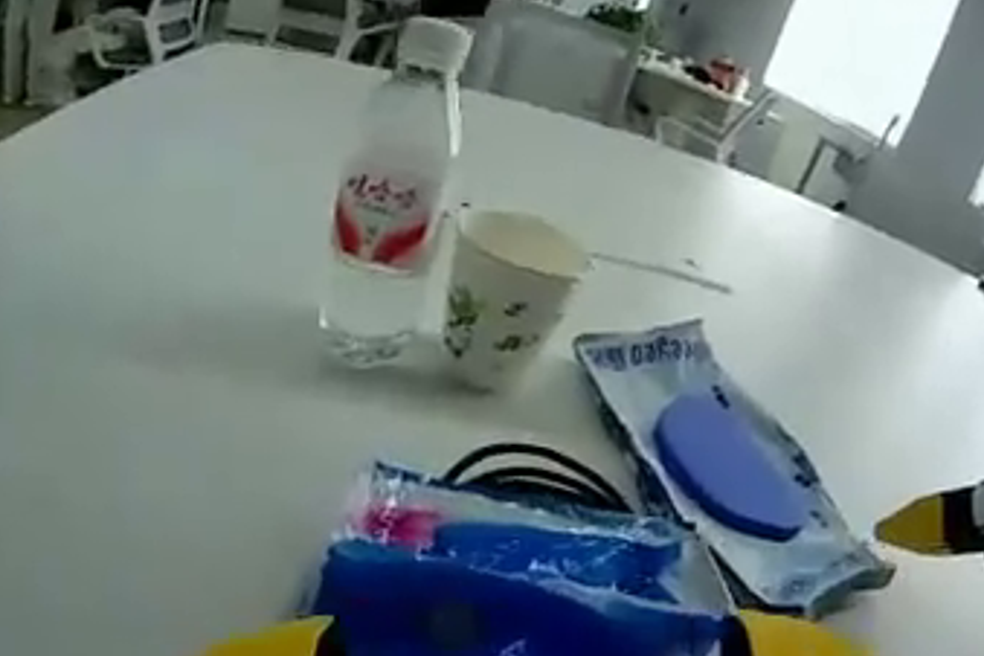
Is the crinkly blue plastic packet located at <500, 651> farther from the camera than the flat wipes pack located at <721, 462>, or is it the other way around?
The more distant is the flat wipes pack.
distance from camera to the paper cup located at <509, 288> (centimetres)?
I'd say 29.5cm.
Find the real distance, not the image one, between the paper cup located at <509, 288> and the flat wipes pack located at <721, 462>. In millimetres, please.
It's about 151mm.
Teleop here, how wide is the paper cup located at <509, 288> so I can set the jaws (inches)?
Approximately 2.3in.
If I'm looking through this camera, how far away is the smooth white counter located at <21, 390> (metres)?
Depth: 0.218m.
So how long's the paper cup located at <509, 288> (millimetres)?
Around 97mm, longest side.
